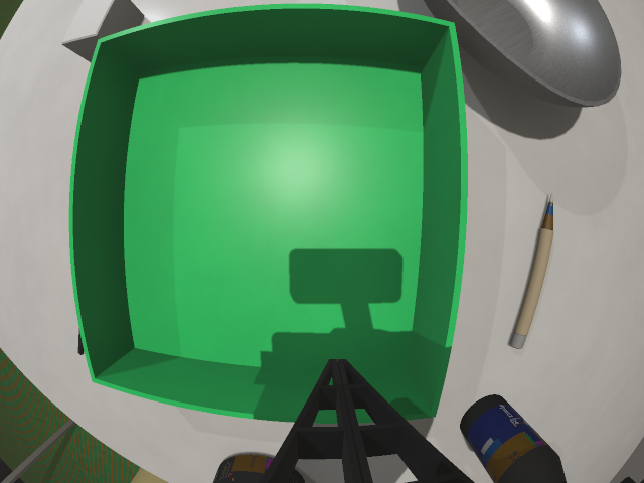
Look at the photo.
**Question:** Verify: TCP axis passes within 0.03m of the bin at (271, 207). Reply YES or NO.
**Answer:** NO

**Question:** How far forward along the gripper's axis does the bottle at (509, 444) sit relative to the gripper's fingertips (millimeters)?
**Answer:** About 14mm, forward only.

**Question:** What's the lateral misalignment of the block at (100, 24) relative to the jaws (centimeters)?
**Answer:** Looks like 14.9cm left.

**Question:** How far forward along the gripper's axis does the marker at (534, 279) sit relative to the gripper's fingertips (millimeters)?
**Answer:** Approximately 60mm.

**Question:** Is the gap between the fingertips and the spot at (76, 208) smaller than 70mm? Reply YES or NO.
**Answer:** NO

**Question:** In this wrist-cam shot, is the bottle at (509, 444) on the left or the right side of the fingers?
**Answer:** Right, as far as I can tell.

